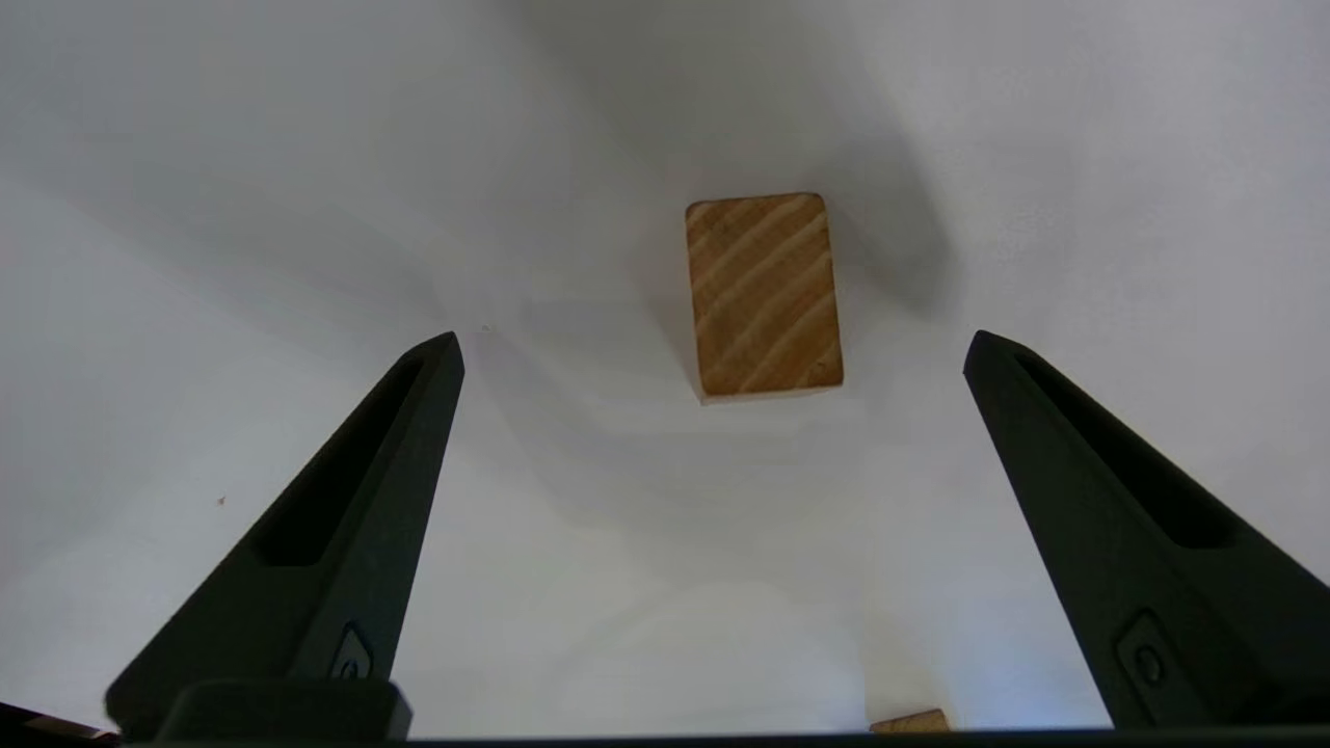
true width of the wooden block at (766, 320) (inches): 1.0
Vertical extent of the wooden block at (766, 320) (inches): 0.9
